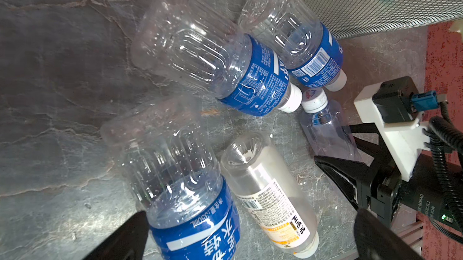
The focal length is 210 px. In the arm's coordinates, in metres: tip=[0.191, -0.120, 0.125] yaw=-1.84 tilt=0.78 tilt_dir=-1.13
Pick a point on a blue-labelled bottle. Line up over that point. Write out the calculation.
Blue-labelled bottle: pixel (276, 18)
Spot straight below the gripper: (196, 184)
Offset right in the image ≈ 0.082 m
Offset up in the image ≈ 0.125 m
Image right, in the arm's axes = (cos(yaw), sin(yaw)) = (cos(-1.84), sin(-1.84)) = (-0.266, -0.964)
Image up, in the arm's axes = (-sin(yaw), cos(yaw)) = (0.964, -0.266)
Move = offset right · image right + offset up · image up = 0.082 · (-0.266, -0.964) + 0.125 · (0.964, -0.266) = (0.099, -0.112) m
Goal = tip + move = (0.191, -0.120) + (0.099, -0.112) = (0.290, -0.232) m
Distance to move = √(0.099² + (-0.112)²) = 0.149 m
Already lined up (within 0.02 m)? 0.149 ≥ 0.02, so no
